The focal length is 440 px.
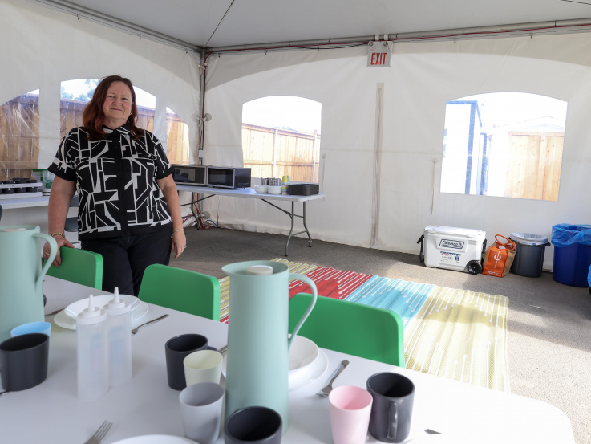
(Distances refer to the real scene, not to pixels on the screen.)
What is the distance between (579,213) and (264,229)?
3.72 meters

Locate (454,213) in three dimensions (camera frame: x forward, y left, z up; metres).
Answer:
(5.15, -1.82, 0.11)

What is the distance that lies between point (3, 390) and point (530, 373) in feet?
8.02

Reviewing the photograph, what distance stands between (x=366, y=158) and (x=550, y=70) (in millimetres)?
2089

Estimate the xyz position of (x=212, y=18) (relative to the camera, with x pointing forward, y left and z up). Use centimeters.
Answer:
(485, 94, 227)

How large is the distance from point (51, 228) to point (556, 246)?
431cm

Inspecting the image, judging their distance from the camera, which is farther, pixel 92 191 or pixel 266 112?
pixel 266 112

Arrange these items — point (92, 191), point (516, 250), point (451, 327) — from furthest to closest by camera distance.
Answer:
point (516, 250) > point (451, 327) > point (92, 191)

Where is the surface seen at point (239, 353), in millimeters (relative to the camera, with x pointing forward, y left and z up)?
(674, 87, -201)

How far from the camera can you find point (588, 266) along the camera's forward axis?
416 centimetres

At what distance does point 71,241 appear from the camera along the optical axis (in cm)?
400

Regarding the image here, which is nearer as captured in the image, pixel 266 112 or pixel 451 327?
pixel 451 327

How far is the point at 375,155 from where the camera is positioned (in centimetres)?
543

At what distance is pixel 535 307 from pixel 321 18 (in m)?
3.47

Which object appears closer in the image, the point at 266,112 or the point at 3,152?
the point at 3,152

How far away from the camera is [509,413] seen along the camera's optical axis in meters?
0.84

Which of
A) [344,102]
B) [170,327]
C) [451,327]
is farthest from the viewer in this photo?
[344,102]

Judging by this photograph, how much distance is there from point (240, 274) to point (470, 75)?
4989 mm

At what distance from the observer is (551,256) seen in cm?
469

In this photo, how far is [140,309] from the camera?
1.26 meters

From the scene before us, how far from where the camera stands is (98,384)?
2.70ft

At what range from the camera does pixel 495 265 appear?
448 centimetres

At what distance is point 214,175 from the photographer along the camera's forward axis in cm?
513
